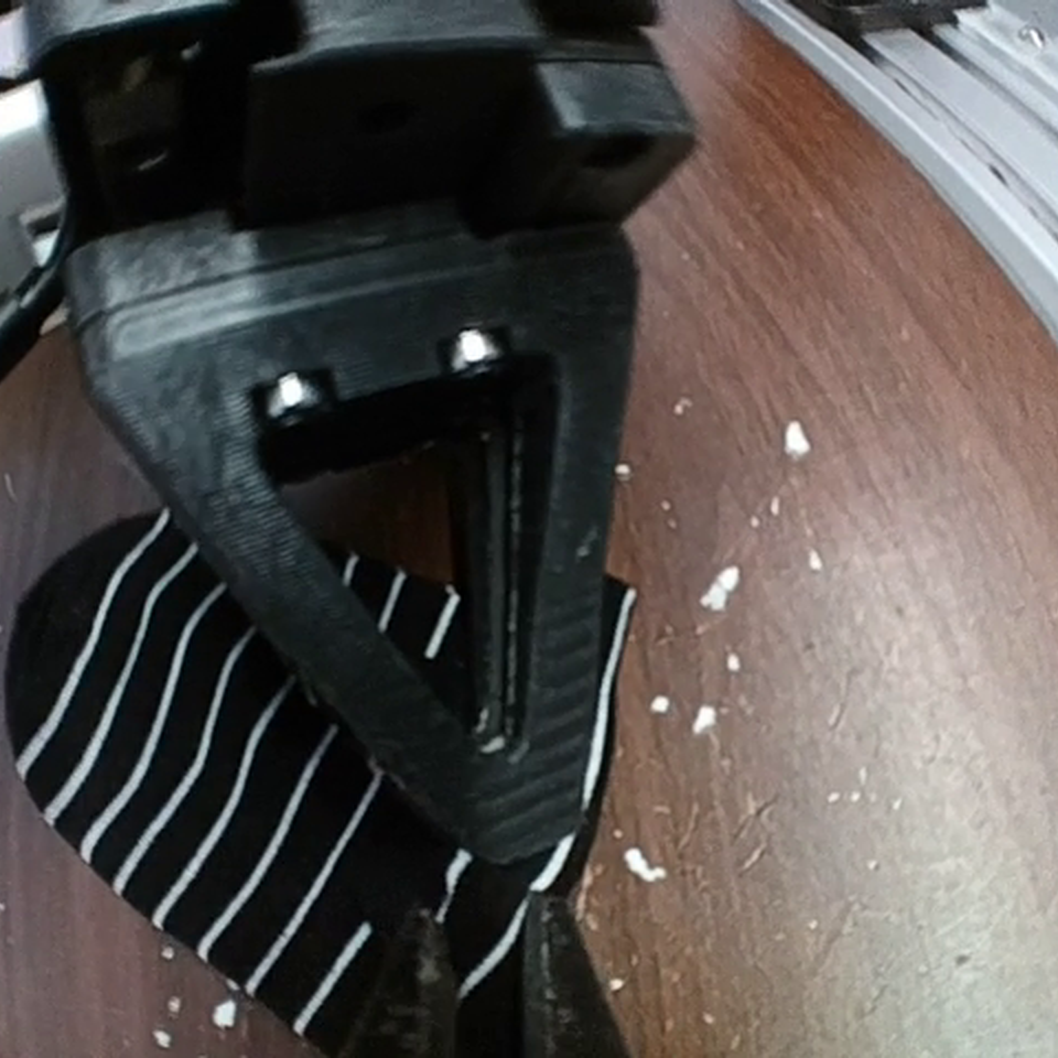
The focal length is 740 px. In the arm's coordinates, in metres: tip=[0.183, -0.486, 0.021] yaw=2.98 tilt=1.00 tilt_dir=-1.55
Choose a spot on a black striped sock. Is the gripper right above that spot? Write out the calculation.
Black striped sock: at (175, 750)
Where the gripper would land: (499, 929)
Gap right in the image ≈ -0.062 m
Gap up in the image ≈ 0.029 m
Image right, in the arm's axes = (cos(yaw), sin(yaw)) = (cos(2.98), sin(2.98)) = (-0.987, 0.161)
Image up, in the arm's axes = (-sin(yaw), cos(yaw)) = (-0.161, -0.987)
Move = gap right × image right + gap up × image up = -0.062 × (-0.987, 0.161) + 0.029 × (-0.161, -0.987) = (0.057, -0.039) m
New position = tip + move = (0.183, -0.486) + (0.057, -0.039) = (0.240, -0.525) m
Distance to move = √(0.057² + (-0.039)²) = 0.069 m
Lined up (within 0.02 m)? 0.069 ≥ 0.02, so no
